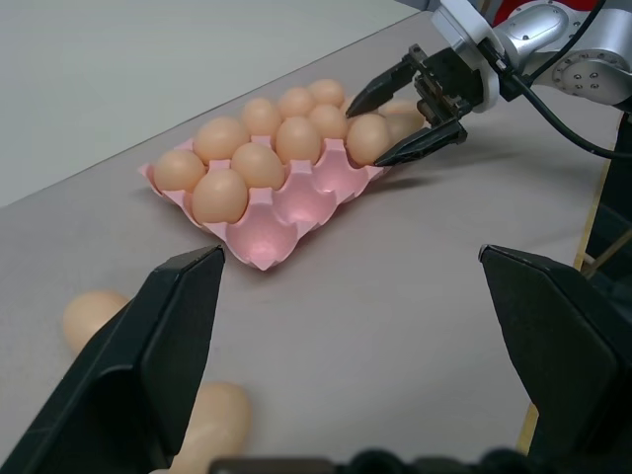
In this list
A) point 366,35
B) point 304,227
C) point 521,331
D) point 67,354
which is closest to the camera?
point 521,331

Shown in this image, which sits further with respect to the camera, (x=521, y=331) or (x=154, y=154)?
(x=154, y=154)

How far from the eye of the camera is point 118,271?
9.58 inches

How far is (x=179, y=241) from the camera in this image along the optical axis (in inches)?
10.52

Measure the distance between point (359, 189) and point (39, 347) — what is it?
231 millimetres

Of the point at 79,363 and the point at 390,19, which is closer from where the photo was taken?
the point at 79,363

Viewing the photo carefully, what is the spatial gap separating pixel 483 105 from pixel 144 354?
1.106 feet

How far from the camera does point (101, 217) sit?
270 millimetres

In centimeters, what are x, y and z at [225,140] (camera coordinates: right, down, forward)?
(-6.7, -7.3, 29.1)

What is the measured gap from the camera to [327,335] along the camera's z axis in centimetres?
23.3

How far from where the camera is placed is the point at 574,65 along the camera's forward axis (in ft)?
1.01

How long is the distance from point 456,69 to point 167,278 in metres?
0.31

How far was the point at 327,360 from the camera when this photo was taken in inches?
8.75

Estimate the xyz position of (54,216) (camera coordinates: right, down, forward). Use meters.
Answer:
(-0.180, -0.015, 0.265)

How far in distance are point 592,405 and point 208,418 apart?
0.15 m

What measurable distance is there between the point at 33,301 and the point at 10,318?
0.044ft

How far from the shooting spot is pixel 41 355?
20.2cm

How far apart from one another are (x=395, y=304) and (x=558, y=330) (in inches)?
7.28

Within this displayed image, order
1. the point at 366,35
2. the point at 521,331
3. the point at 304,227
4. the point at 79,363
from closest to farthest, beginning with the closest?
the point at 79,363, the point at 521,331, the point at 304,227, the point at 366,35

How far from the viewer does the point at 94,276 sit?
0.24m

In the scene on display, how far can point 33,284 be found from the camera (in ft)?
0.75

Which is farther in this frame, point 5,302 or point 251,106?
point 251,106

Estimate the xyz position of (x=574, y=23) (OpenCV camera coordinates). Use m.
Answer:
(0.205, -0.171, 0.304)
